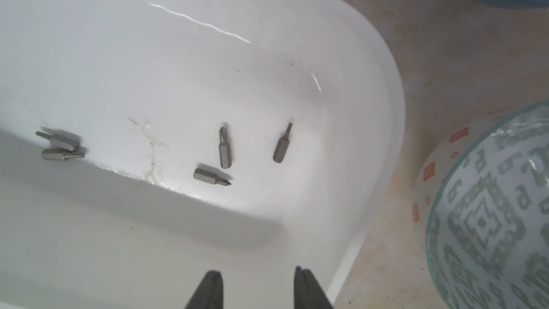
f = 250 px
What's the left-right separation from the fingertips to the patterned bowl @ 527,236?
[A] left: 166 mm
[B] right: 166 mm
B
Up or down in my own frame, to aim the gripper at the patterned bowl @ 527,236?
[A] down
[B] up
A
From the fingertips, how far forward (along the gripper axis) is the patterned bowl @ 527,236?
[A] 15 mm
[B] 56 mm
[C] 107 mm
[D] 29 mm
B
